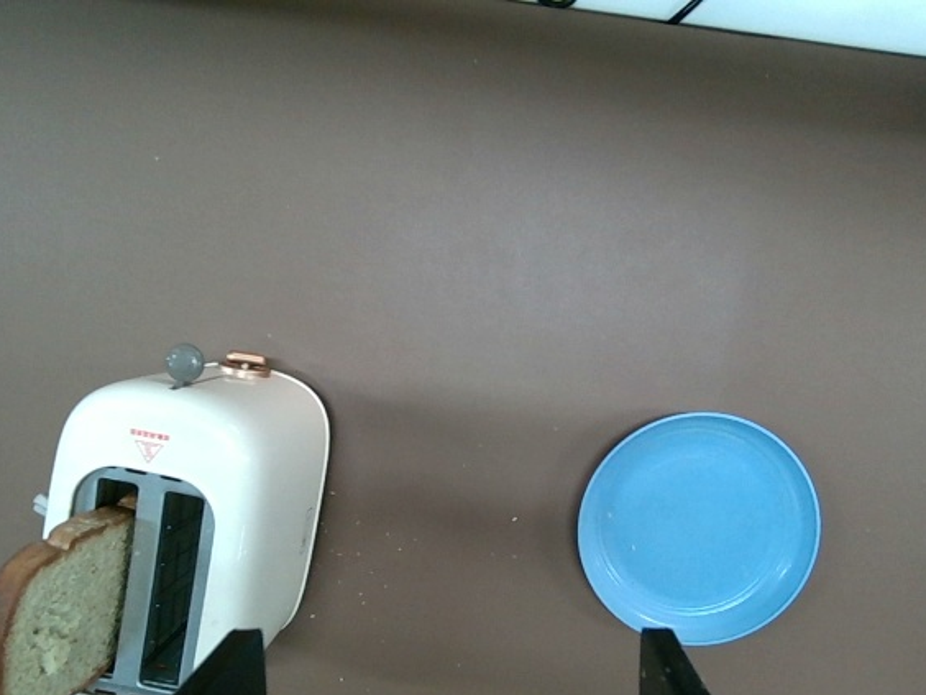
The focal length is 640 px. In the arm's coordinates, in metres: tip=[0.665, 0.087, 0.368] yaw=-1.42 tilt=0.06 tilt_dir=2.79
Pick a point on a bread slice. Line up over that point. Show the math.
Bread slice: pixel (50, 616)
Going straight down, the gripper lands at: (495, 412)
Error right in the picture ≈ -0.236 m
Error up in the picture ≈ -0.073 m
Picture right, in the arm's axes = (cos(yaw), sin(yaw)) = (cos(-1.42), sin(-1.42)) = (0.150, -0.989)
Picture up, in the arm's axes = (-sin(yaw), cos(yaw)) = (0.989, 0.150)
Move = error right * picture right + error up * picture up = -0.236 * (0.150, -0.989) + (-0.073) * (0.989, 0.150) = (-0.108, 0.222) m
Target = tip + move = (0.665, 0.087) + (-0.108, 0.222) = (0.557, 0.309) m
Distance to move = sqrt((-0.108)^2 + 0.222^2) = 0.247 m
Lined up before the move (within 0.02 m)? 0.247 >= 0.02, so no
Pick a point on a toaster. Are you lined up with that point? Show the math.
Toaster: pixel (217, 444)
Going straight down, the gripper lands at: (495, 412)
Error right in the picture ≈ -0.160 m
Error up in the picture ≈ 0.010 m (measured in the arm's xy plane; from this camera angle, the point appears below the landing spot)
Picture right, in the arm's axes = (cos(yaw), sin(yaw)) = (cos(-1.42), sin(-1.42)) = (0.150, -0.989)
Picture up, in the arm's axes = (-sin(yaw), cos(yaw)) = (0.989, 0.150)
Move = error right * picture right + error up * picture up = -0.160 * (0.150, -0.989) + 0.010 * (0.989, 0.150) = (-0.014, 0.160) m
Target = tip + move = (0.665, 0.087) + (-0.014, 0.160) = (0.651, 0.247) m
Distance to move = sqrt((-0.014)^2 + 0.160^2) = 0.161 m
Lined up (within 0.02 m)? 0.161 >= 0.02, so no
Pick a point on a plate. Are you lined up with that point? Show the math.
Plate: pixel (698, 524)
Going straight down, the gripper lands at: (495, 412)
Error right in the picture ≈ 0.170 m
Error up in the picture ≈ -0.098 m
Picture right, in the arm's axes = (cos(yaw), sin(yaw)) = (cos(-1.42), sin(-1.42)) = (0.150, -0.989)
Picture up, in the arm's axes = (-sin(yaw), cos(yaw)) = (0.989, 0.150)
Move = error right * picture right + error up * picture up = 0.170 * (0.150, -0.989) + (-0.098) * (0.989, 0.150) = (-0.071, -0.183) m
Target = tip + move = (0.665, 0.087) + (-0.071, -0.183) = (0.594, -0.096) m
Distance to move = sqrt((-0.071)^2 + (-0.183)^2) = 0.196 m
Lined up (within 0.02 m)? 0.196 >= 0.02, so no
